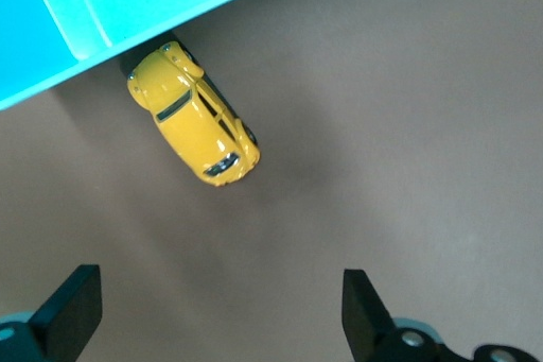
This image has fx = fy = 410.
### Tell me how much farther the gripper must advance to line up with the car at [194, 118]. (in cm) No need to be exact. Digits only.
10

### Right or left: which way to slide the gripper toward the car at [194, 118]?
left

